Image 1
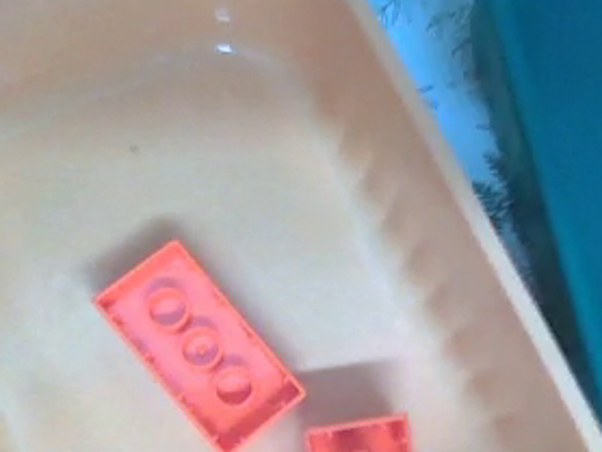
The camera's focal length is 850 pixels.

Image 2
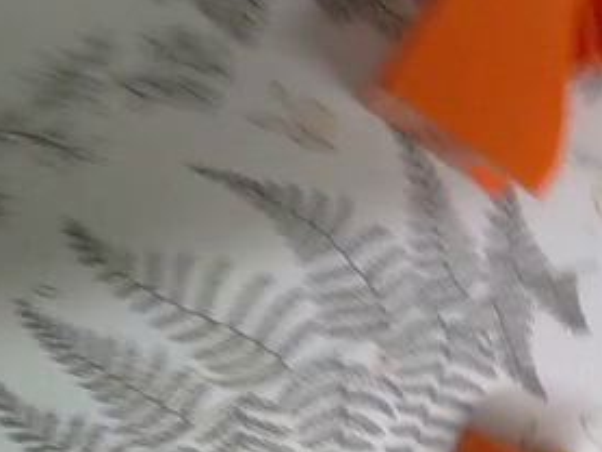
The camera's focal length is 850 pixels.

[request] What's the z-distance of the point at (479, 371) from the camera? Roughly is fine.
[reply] 8 inches, roughly.
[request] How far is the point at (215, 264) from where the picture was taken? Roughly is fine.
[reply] Looks like 8 inches.
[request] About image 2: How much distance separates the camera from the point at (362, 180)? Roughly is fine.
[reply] 8 inches, roughly.
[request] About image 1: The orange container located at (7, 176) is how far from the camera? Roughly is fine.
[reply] Its depth is about 11 inches.
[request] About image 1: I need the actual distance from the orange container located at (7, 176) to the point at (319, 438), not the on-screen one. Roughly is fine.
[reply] roughly 5 inches
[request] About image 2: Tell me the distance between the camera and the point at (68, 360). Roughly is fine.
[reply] The camera is 7 inches from the point at (68, 360).
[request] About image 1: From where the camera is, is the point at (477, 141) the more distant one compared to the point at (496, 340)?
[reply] yep
